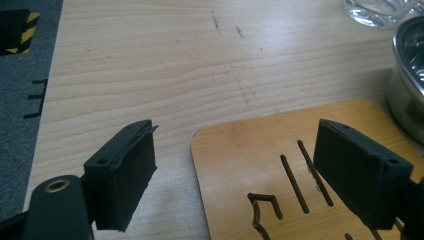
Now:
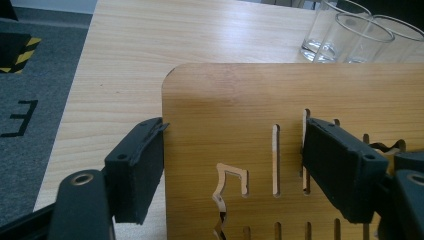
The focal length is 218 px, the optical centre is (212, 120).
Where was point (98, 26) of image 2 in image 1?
out of view
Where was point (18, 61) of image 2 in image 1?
[23, 40]
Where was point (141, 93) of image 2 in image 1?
[137, 55]
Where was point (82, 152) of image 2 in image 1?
[73, 136]
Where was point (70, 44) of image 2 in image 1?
hidden
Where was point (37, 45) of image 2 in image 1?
[37, 20]
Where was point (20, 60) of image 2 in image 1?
[24, 38]
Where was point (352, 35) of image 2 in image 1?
out of view
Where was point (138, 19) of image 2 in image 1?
out of view
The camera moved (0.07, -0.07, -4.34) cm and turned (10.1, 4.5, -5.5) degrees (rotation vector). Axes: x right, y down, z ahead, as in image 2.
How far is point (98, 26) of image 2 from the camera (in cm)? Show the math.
Same point in image 1: out of view, so can't triangulate
Depth by eye ≈ 30.8 cm
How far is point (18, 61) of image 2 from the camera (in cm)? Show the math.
Same point in image 1: (23, 40)
Lens distortion: small
Without the rotation = (23, 40) rotated by (-10.1, -4.5, 5.5) degrees = (10, 59)
Parallax in x = 10 - 18 = -8 px, too small to triangulate
Depth by eye ≈ 111.7 cm
